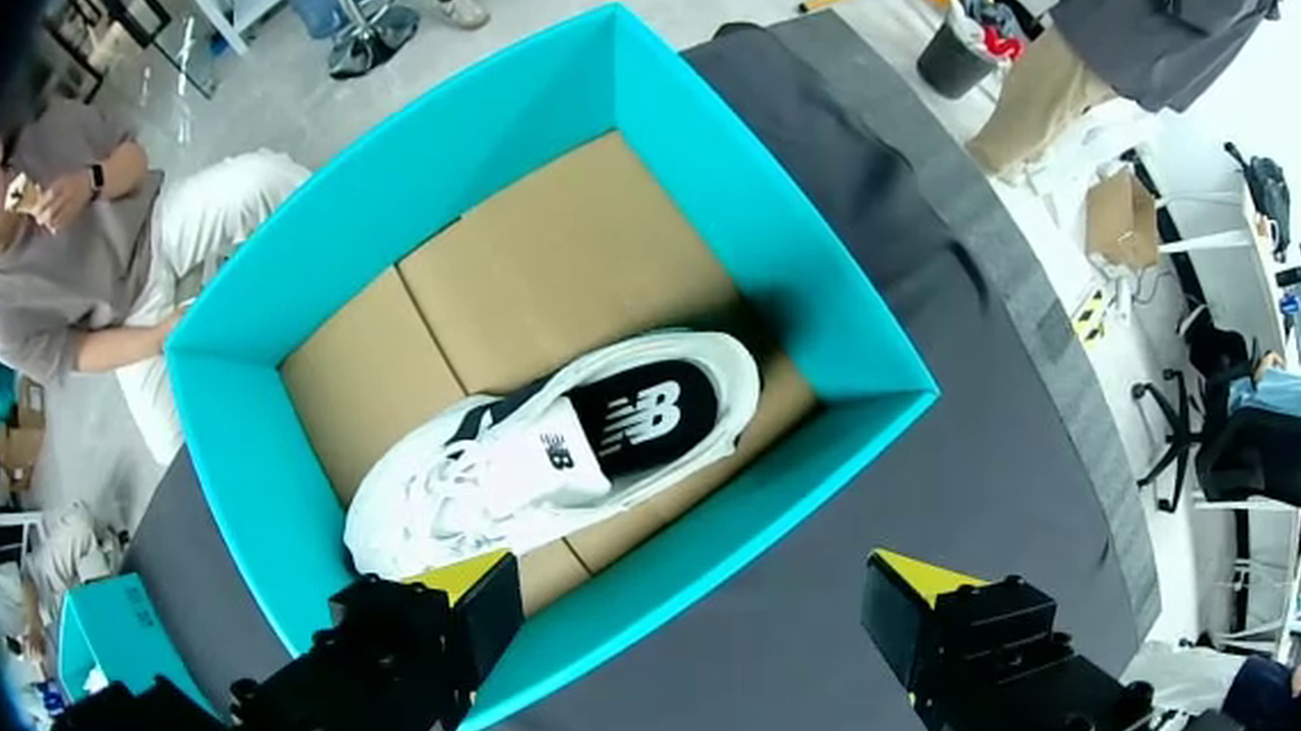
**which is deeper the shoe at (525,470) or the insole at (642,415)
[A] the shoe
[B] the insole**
[B]

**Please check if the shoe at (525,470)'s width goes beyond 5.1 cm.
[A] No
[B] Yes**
[B]

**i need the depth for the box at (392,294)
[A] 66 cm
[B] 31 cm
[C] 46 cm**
[B]

